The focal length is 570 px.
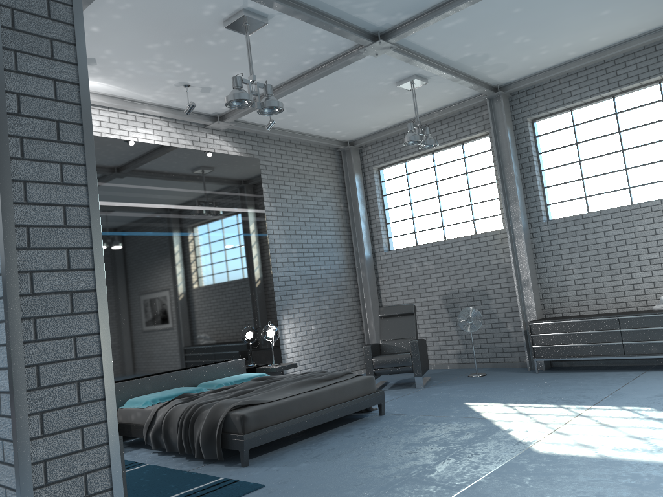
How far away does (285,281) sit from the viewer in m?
8.73

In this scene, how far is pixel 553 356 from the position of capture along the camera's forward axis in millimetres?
7415

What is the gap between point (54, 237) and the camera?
1852 mm

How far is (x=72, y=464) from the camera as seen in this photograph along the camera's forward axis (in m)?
1.78

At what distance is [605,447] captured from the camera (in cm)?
404

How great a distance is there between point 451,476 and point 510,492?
494mm

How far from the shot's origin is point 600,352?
23.1 feet

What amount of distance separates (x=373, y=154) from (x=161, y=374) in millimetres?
5286

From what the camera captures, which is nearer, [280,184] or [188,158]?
[188,158]

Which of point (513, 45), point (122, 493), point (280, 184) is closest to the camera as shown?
point (122, 493)

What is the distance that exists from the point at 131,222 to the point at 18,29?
516 cm

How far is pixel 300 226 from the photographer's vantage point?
916 cm

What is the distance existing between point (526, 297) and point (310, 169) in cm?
397

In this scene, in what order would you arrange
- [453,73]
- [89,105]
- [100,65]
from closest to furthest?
[89,105], [100,65], [453,73]

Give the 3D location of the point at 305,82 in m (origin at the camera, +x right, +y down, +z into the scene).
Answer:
(-0.31, -1.98, 6.85)

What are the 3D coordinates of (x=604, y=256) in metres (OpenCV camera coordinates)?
(3.55, 0.11, 7.47)

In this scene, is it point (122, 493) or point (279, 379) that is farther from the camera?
point (279, 379)

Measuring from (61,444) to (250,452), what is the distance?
360 cm

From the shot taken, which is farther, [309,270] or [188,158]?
[309,270]

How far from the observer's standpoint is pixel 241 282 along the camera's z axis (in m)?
7.91

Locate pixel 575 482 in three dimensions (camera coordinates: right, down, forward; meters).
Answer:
(1.46, 1.40, 3.43)

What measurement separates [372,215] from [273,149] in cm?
216

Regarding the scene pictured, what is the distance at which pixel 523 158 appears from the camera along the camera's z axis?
322 inches
